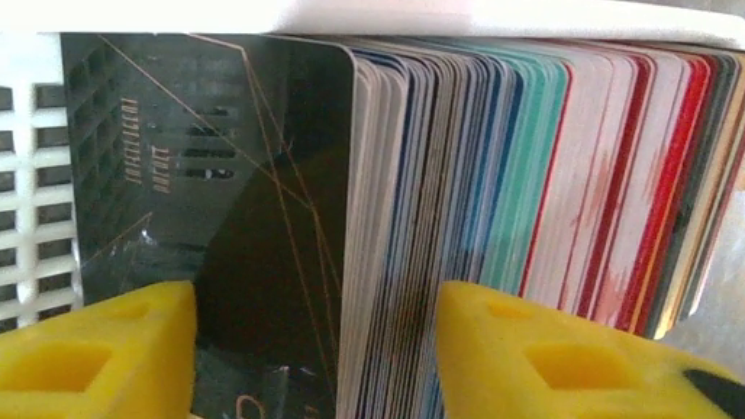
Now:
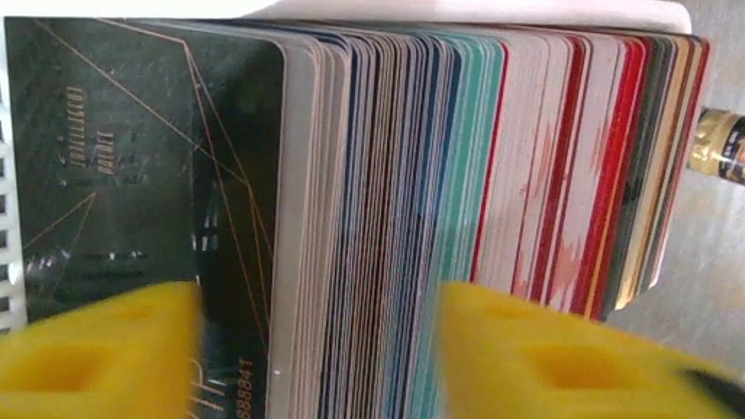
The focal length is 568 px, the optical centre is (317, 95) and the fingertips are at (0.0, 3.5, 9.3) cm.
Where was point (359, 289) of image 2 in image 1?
[400, 331]
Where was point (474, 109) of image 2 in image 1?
[533, 136]
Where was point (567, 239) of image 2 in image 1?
[613, 271]
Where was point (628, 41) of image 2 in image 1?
[692, 60]
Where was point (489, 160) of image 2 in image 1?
[543, 190]
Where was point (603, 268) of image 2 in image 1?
[647, 300]
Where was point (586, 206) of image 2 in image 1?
[635, 236]
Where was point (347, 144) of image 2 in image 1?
[397, 177]
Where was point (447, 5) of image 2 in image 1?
[505, 19]
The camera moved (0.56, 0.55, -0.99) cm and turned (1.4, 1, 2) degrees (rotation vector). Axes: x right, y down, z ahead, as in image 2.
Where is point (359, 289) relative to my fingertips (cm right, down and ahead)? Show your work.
Same point in image 1: (400, 331)
Lens distortion: small
Without the rotation = (400, 331) rotated by (-1.4, -1, -2) degrees = (399, 344)
Parallax in y = 344 − 289 = 55 px
Pixels from centre = 344 − 95 = 249 px
Depth = (focal length × move down − pixels from centre × move ahead) ÷ parallax = (568 × 0.55 − 249 × (-0.99)) ÷ 55 = (312.4 − (-246.51)) ÷ 55 = 558.91 ÷ 55 = 10.2 cm
Right of the camera = (x − centre x) × depth ÷ focal length = (359 − 317) × 10.2 ÷ 568 = 0.8 cm
Down from the camera = (y − centre y) × depth ÷ focal length = (289 − 95) × 10.2 ÷ 568 = 3.5 cm
Offset = (right, down, depth) − fingertips = (0.8, 3.5, 10.2) − (0.0, 3.5, 9.3) = (0.8, 0.0, 0.9) cm
Between the fingers? maybe
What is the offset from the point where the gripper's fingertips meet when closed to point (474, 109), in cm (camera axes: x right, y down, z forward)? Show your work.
Same point in image 1: (533, 136)
Lens distortion: small
Without the rotation = (533, 136) rotated by (-1.4, -1, -2) degrees = (524, 142)
Parallax in x = 524 − 474 = 50 px
Pixels from centre = 524 − 317 = 207 px
Depth = (focal length × move right − pixels from centre × move ahead) ÷ parallax = (568 × 0.56 − 207 × (-0.99)) ÷ 50 = (318.08 − (-204.93)) ÷ 50 = 523.01 ÷ 50 = 10.5 cm
Right of the camera = (x − centre x) × depth ÷ focal length = (474 − 317) × 10.5 ÷ 568 = 2.9 cm
Down from the camera = (y − centre y) × depth ÷ focal length = (109 − 95) × 10.5 ÷ 568 = 0.3 cm
Offset = (right, down, depth) − fingertips = (2.9, 0.3, 10.5) − (0.0, 3.5, 9.3) = (2.9, -3.2, 1.2) cm
Between the fingers? no
